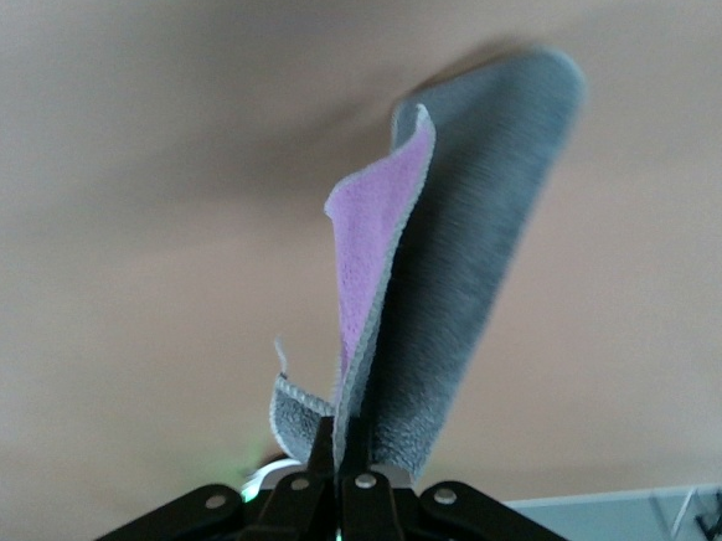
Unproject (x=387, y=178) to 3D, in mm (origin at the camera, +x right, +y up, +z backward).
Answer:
(10, 33, -170)

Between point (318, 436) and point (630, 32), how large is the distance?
11.29 inches

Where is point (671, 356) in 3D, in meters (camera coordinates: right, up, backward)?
(0.320, -0.089, -0.480)

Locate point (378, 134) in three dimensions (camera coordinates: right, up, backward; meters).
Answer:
(0.012, 0.093, -0.326)

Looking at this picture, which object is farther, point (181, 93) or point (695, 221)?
point (695, 221)

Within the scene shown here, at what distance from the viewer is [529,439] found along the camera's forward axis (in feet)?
1.98

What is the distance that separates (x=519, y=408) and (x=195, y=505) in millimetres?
512

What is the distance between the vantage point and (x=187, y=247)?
0.40m

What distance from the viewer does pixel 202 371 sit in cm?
52.4

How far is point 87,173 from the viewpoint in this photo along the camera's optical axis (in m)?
0.35

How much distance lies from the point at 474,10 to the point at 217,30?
0.15 meters

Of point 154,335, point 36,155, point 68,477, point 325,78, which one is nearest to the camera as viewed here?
point 325,78

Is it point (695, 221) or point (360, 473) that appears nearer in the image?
point (360, 473)

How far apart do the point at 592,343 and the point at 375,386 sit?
376 millimetres

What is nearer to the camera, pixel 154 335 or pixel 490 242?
pixel 490 242

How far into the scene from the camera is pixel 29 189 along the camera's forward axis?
14.40 inches

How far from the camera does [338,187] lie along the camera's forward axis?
212mm

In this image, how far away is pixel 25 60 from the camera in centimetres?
29.9

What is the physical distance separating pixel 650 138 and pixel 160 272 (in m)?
0.40

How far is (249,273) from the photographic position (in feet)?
1.38

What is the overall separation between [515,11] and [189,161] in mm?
236

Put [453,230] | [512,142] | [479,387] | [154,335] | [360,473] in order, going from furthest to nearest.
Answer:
[479,387] > [154,335] > [512,142] > [453,230] > [360,473]

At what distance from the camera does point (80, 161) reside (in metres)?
0.35
